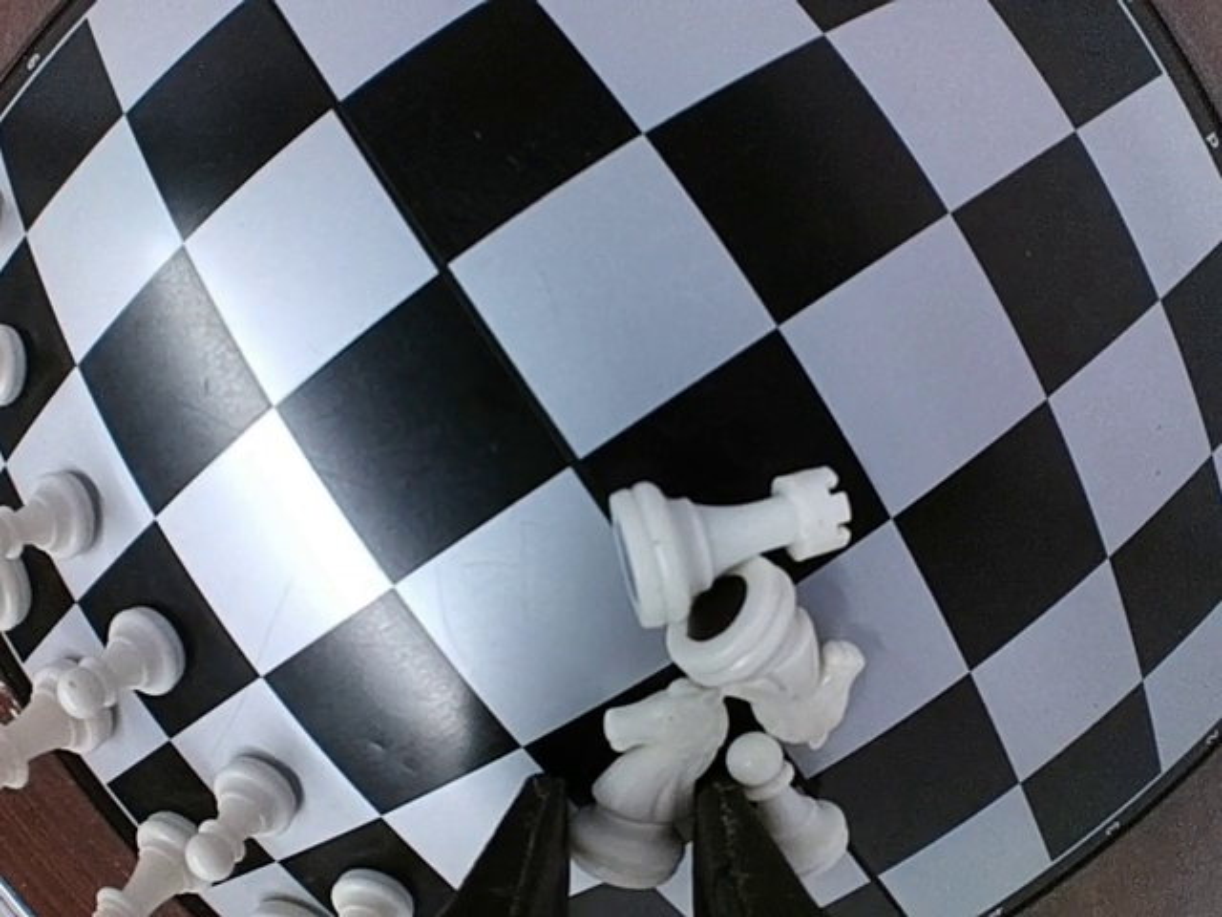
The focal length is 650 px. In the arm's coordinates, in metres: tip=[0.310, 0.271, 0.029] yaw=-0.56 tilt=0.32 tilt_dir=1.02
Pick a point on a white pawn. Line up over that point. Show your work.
White pawn: pixel (808, 830)
Spot straight below the gripper: (631, 801)
Gap right in the picture ≈ 0.027 m
Gap up in the picture ≈ -0.004 m
Picture right, in the arm's axes = (cos(yaw), sin(yaw)) = (cos(-0.56), sin(-0.56)) = (0.847, -0.531)
Picture up, in the arm's axes = (-sin(yaw), cos(yaw)) = (0.531, 0.847)
Move = gap right · picture right + gap up · picture up = 0.027 · (0.847, -0.531) + (-0.004) · (0.531, 0.847) = (0.021, -0.018) m
New position = tip + move = (0.310, 0.271) + (0.021, -0.018) = (0.331, 0.253) m
Distance to move = √(0.021² + (-0.018)²) = 0.028 m
Already lined up (within 0.02 m)? 0.028 ≥ 0.02, so no
